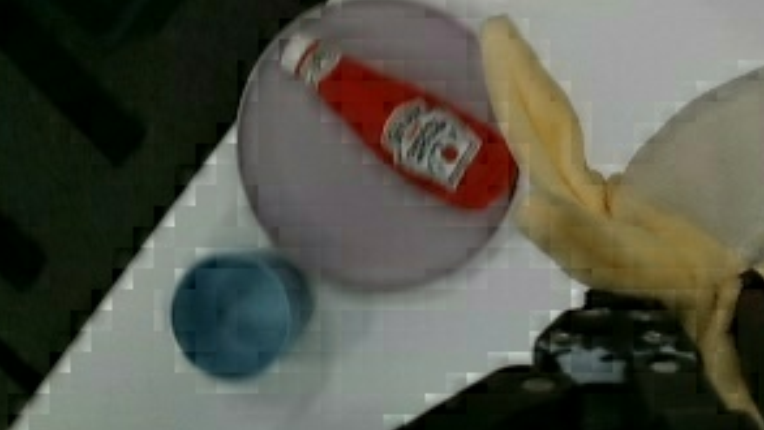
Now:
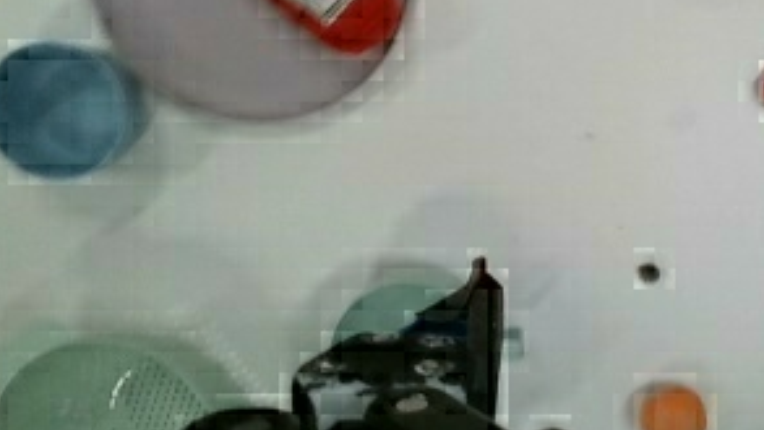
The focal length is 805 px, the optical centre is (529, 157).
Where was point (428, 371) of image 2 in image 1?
on the gripper
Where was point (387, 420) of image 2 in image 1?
on the gripper
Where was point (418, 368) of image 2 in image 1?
on the gripper
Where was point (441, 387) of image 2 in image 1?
on the gripper
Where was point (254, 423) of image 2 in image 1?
on the gripper
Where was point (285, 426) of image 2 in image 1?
on the gripper
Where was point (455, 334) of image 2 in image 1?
on the gripper
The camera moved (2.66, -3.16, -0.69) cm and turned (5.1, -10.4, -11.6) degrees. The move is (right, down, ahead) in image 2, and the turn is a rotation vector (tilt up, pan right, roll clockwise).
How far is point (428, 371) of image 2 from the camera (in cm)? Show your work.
Same point in image 1: it moves with the camera, so can't triangulate
Depth by eye ≈ 11.4 cm
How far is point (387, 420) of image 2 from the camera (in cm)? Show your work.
Same point in image 1: it moves with the camera, so can't triangulate
Depth by eye ≈ 10.0 cm
